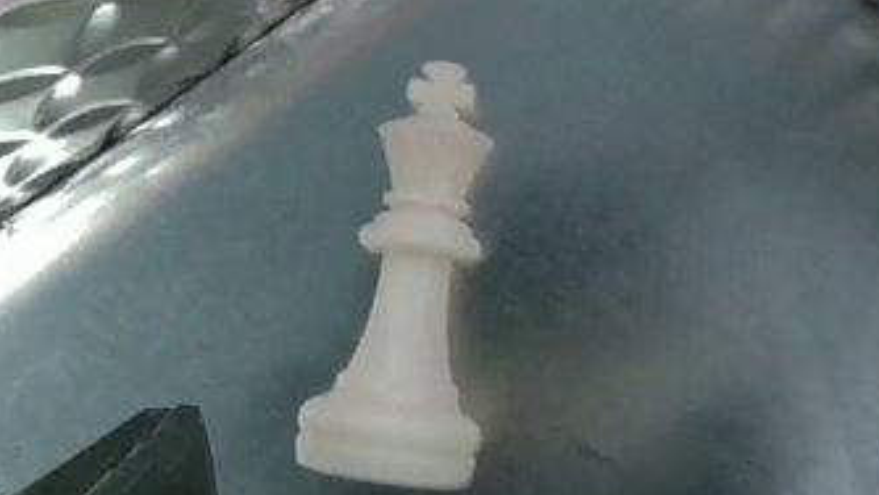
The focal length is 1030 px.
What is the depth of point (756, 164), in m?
0.127
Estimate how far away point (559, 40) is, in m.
0.130
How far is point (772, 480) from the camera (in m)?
0.120
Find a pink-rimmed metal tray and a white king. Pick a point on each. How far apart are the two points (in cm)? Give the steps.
Pink-rimmed metal tray: at (817, 56), depth ~ 12.9 cm
White king: at (390, 425), depth ~ 10.3 cm
Gap in the image plane ~ 6.3 cm
Depth gap = 12.9 - 10.3 = 2.6 cm
Total distance = sqrt(gap in the image plane**2 + depth gap**2) = sqrt(6.3**2 + 2.6**2) = 6.8 cm
